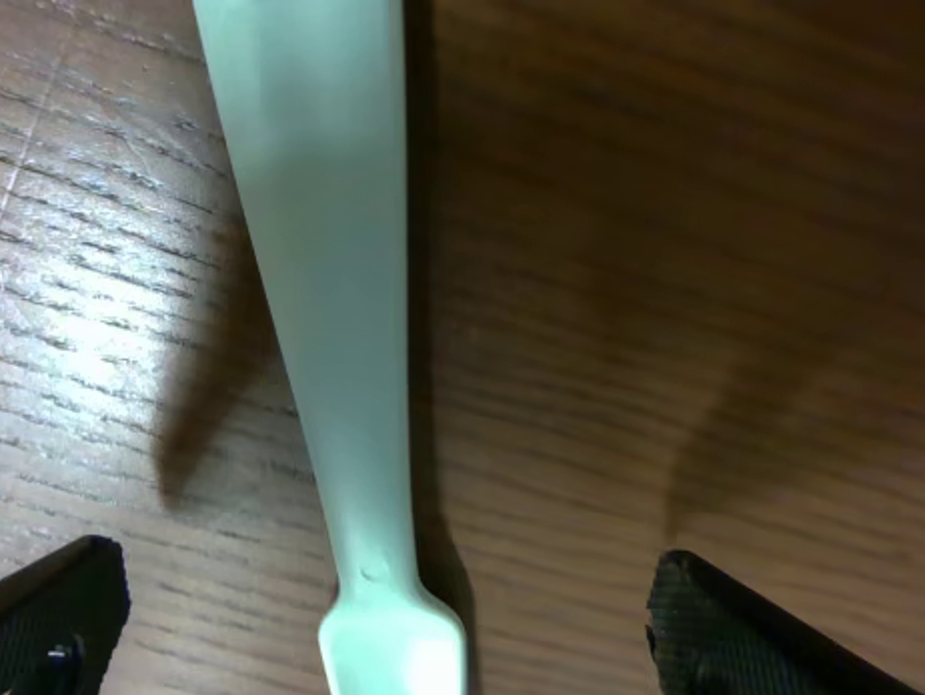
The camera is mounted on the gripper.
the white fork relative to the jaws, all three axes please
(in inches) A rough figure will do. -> 0 inches to the left, 3 inches up and 0 inches forward.
